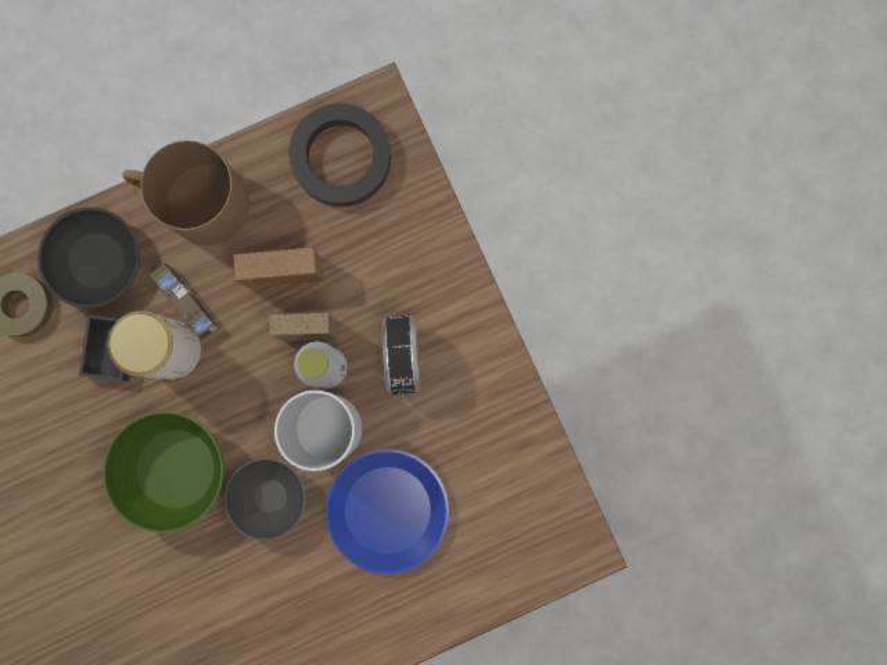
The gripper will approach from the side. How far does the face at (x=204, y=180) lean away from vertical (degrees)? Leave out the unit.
90

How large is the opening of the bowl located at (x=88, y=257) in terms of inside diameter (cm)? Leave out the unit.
11

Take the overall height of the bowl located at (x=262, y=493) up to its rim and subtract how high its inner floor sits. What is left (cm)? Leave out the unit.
3

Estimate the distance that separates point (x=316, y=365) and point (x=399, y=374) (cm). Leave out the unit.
9

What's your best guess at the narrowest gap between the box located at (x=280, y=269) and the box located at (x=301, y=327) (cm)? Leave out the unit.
4

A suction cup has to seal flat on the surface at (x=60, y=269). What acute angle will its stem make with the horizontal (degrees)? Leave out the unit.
54

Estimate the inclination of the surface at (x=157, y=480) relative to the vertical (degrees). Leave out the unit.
90

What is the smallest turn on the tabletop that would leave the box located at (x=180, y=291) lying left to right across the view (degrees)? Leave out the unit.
51

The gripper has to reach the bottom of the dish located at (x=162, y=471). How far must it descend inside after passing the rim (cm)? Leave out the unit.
5

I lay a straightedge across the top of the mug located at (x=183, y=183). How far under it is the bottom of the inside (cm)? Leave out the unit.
9

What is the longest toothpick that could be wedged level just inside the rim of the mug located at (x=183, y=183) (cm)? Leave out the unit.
9

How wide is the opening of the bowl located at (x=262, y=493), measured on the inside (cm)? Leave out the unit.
8

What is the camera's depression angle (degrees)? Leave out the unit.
86

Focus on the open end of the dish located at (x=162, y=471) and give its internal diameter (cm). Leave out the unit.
12

